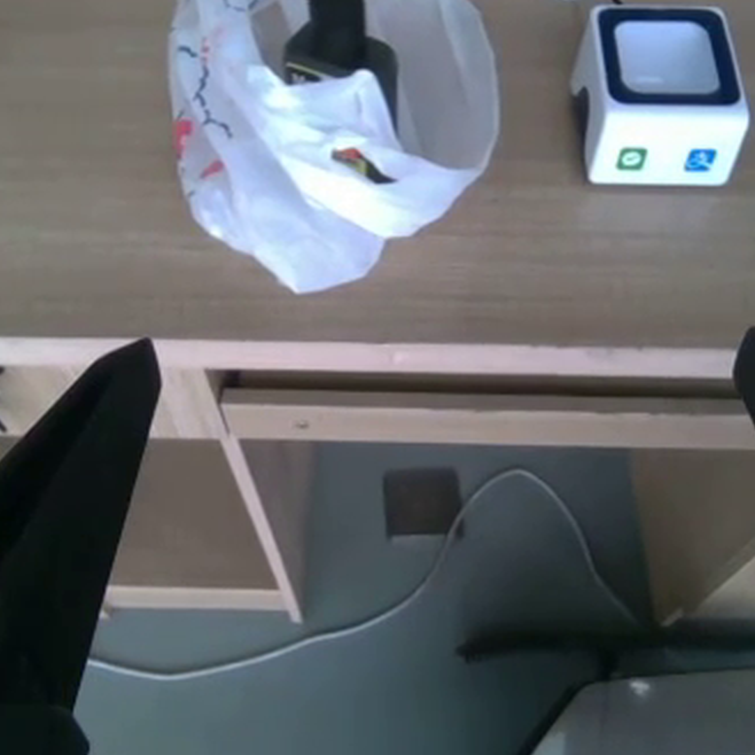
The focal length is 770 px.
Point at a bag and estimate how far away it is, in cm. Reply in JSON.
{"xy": [285, 148], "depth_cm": 36.6}
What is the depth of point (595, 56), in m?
0.488
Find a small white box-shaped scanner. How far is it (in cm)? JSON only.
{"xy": [657, 76], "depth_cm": 47.7}
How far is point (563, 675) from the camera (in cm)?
98.7
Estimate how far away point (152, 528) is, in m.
1.001
